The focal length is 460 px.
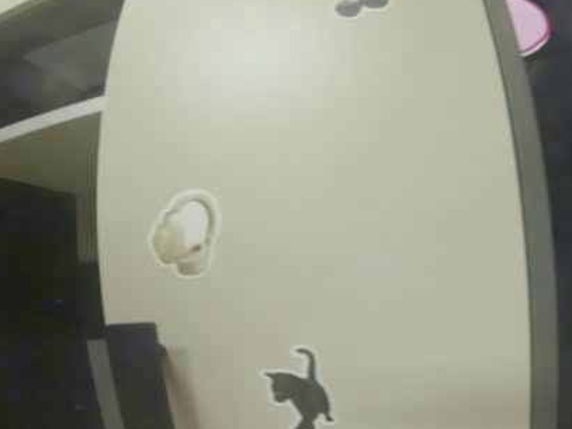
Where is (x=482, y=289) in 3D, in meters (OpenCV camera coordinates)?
(0.039, 0.016, 0.081)

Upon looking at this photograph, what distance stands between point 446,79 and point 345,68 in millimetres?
22

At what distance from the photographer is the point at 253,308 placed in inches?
3.56

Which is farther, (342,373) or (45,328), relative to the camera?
(45,328)

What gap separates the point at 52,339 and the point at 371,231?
528 mm

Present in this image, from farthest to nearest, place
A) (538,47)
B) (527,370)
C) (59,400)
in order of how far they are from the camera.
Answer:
1. (59,400)
2. (538,47)
3. (527,370)

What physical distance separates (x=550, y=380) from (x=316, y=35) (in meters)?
0.10

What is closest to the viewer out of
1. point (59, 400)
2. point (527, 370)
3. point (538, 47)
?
point (527, 370)

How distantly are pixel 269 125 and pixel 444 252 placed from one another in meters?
0.05

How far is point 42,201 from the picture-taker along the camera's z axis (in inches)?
20.13

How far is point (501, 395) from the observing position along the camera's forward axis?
7.7 centimetres

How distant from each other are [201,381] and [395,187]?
6.2 centimetres

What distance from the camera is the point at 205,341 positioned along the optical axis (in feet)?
0.30

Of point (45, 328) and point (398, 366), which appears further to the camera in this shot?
point (45, 328)

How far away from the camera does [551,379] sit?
0.246ft

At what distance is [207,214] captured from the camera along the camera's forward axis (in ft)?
0.31

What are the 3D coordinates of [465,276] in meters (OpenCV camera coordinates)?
(0.035, 0.013, 0.082)

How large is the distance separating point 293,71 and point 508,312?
0.07m

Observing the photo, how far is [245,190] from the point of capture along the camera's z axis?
94mm

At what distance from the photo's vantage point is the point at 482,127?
87 millimetres

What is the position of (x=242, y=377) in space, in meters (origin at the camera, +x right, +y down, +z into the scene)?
(-0.010, 0.038, 0.090)

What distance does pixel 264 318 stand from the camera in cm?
9.0
